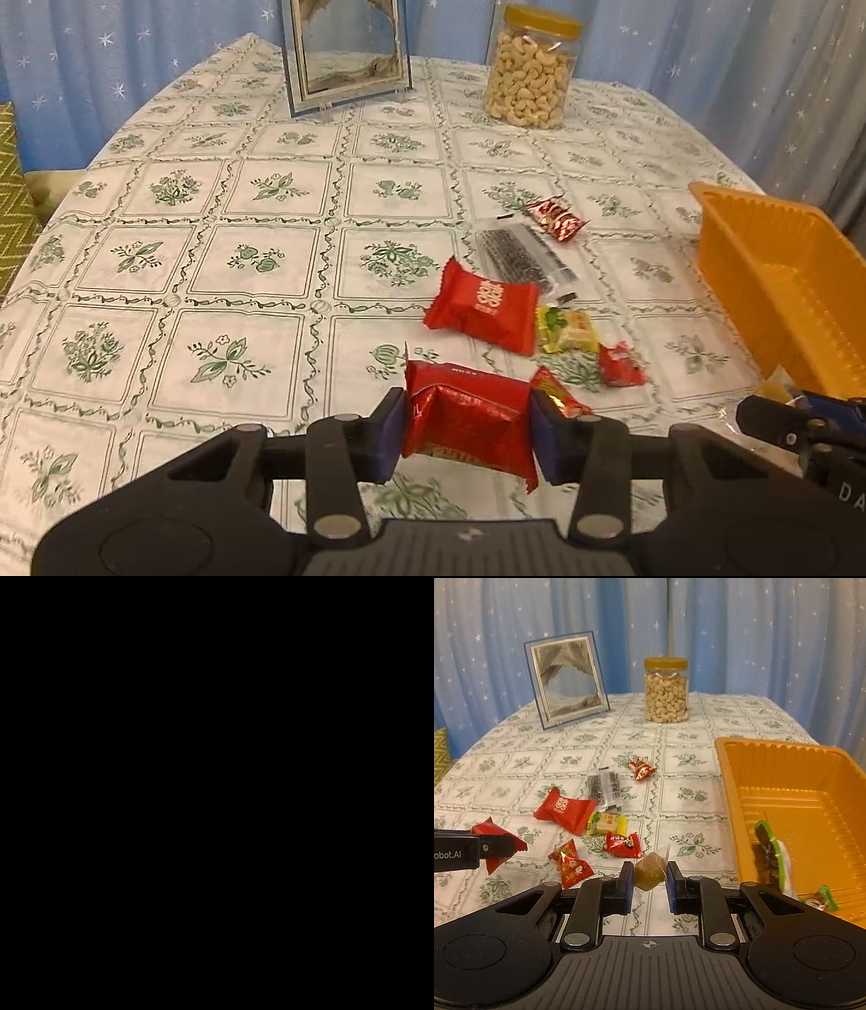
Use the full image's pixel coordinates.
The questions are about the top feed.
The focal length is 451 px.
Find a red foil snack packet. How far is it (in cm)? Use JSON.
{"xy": [469, 420], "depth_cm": 13.8}
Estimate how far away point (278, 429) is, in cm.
20.0
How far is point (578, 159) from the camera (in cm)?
45.7
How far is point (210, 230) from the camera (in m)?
0.29
